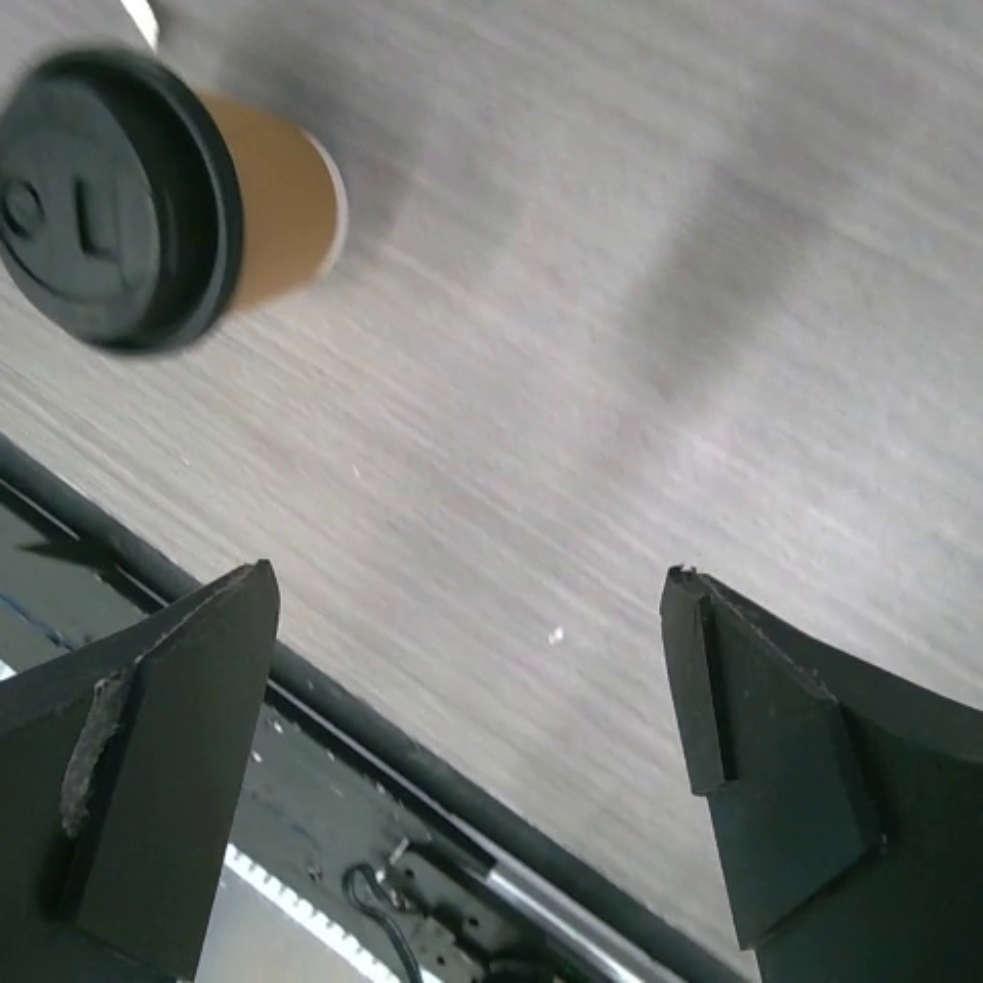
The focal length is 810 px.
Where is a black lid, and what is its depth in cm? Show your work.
Pixel: (109, 193)
Edge pixels: (112, 52), (112, 349)
Size in the image = 349 - 52 = 297 px
Actual size ≈ 8.1 cm
Distance from the camera = focal length · actual size / size in the image = 810 · 8.1 / 297 = 22.1 cm
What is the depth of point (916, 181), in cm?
24.1
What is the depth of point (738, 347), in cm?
27.6
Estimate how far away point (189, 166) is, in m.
0.221
